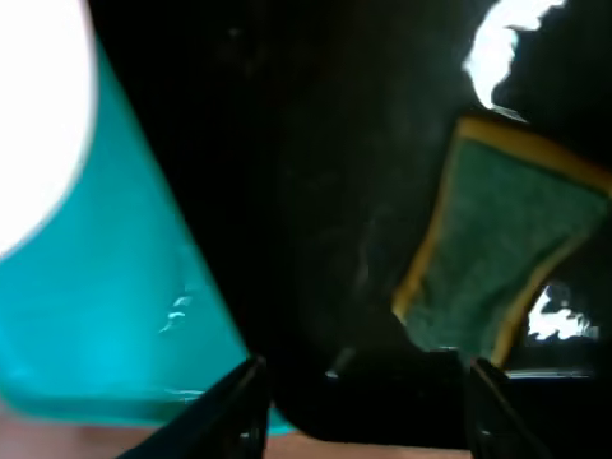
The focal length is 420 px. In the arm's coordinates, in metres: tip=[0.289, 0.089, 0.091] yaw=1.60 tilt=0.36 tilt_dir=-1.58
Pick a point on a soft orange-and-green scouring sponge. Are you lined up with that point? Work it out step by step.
Soft orange-and-green scouring sponge: pixel (525, 198)
Spot straight below the gripper: (435, 242)
Offset right in the image ≈ 0.030 m
Offset up in the image ≈ 0.024 m
Image right, in the arm's axes = (cos(yaw), sin(yaw)) = (cos(1.60), sin(1.60)) = (-0.029, 1.000)
Image up, in the arm's axes = (-sin(yaw), cos(yaw)) = (-1.000, -0.029)
Move = offset right * image right + offset up * image up = 0.030 * (-0.029, 1.000) + 0.024 * (-1.000, -0.029) = (-0.025, 0.029) m
Target = tip + move = (0.289, 0.089) + (-0.025, 0.029) = (0.264, 0.118) m
Distance to move = sqrt((-0.025)^2 + 0.029^2) = 0.038 m
Lined up (within 0.02 m)? 0.038 >= 0.02, so no
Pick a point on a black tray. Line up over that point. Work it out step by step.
Black tray: pixel (366, 390)
Spot straight below the gripper: (435, 242)
Offset right in the image ≈ -0.033 m
Offset up in the image ≈ -0.101 m
Image right, in the arm's axes = (cos(yaw), sin(yaw)) = (cos(1.60), sin(1.60)) = (-0.029, 1.000)
Image up, in the arm's axes = (-sin(yaw), cos(yaw)) = (-1.000, -0.029)
Move = offset right * image right + offset up * image up = -0.033 * (-0.029, 1.000) + (-0.101) * (-1.000, -0.029) = (0.102, -0.030) m
Target = tip + move = (0.289, 0.089) + (0.102, -0.030) = (0.391, 0.059) m
Distance to move = sqrt(0.102^2 + (-0.030)^2) = 0.106 m
Already lined up (within 0.02 m)? 0.106 >= 0.02, so no
